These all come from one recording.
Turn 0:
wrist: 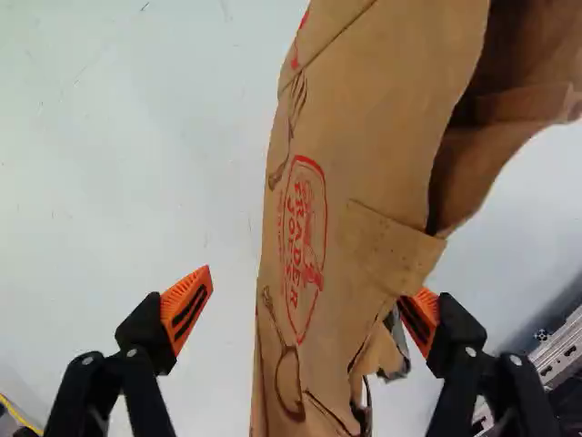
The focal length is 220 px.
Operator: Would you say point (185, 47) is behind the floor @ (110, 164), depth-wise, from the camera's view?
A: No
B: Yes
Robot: A
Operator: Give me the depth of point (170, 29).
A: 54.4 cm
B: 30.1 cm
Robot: B
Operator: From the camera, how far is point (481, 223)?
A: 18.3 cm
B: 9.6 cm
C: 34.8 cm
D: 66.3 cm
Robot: C
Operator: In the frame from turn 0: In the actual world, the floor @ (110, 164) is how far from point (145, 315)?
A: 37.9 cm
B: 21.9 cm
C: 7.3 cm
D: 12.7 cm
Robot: A
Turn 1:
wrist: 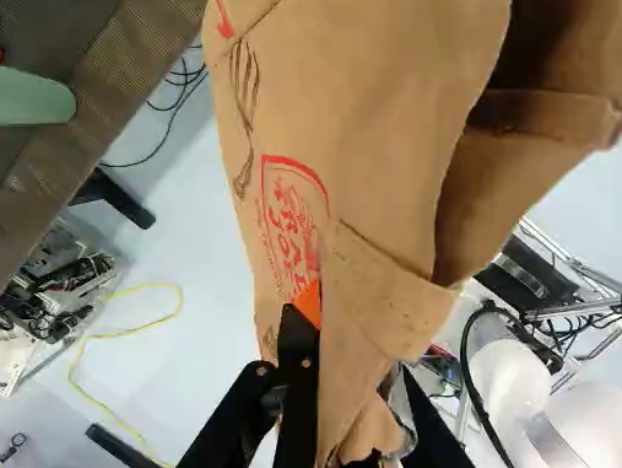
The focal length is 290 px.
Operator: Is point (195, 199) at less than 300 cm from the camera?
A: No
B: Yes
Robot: B
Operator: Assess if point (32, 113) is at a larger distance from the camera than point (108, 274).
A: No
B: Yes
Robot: A
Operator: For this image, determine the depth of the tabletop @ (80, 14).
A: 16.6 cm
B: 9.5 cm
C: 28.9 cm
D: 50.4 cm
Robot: D
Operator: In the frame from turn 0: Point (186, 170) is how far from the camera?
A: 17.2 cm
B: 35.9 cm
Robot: B
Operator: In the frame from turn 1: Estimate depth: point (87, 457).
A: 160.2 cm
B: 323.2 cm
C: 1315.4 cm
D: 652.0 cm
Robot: A
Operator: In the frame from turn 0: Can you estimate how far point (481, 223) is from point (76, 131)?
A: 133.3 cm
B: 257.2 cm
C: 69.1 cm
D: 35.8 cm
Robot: C
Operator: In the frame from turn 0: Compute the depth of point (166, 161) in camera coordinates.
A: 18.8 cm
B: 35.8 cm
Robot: B
